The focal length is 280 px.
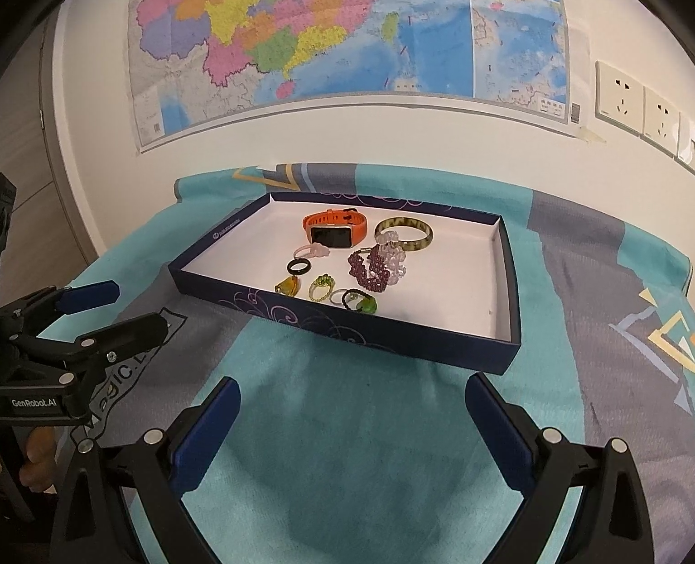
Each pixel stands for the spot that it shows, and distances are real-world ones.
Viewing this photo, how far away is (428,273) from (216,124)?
1.589 ft

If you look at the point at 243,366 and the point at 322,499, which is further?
the point at 243,366

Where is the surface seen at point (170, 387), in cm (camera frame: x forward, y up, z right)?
(16.0, -7.4, -12.9)

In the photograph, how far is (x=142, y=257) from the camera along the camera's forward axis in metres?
0.324

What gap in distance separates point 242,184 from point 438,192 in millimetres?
343

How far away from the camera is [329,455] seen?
0.125m

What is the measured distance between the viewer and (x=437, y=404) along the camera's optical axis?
143mm

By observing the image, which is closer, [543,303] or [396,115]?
[543,303]

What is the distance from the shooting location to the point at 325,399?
15.4cm

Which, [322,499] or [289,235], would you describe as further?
[289,235]

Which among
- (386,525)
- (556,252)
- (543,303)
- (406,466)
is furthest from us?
(556,252)

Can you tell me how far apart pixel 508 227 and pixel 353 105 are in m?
0.271

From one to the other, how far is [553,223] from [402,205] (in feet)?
0.735

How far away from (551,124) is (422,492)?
0.418 meters

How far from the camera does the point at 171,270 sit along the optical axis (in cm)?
22.9

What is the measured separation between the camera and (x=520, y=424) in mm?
66

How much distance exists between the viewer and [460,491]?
0.100 meters

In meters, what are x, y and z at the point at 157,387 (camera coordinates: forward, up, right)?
(0.160, -0.075, -0.142)

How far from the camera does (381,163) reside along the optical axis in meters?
0.385

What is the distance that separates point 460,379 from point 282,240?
23.4cm

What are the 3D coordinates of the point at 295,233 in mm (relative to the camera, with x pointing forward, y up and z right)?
(316, 57, -61)

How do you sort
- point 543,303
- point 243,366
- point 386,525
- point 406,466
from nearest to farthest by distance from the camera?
1. point 386,525
2. point 406,466
3. point 243,366
4. point 543,303

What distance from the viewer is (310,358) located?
0.178 meters
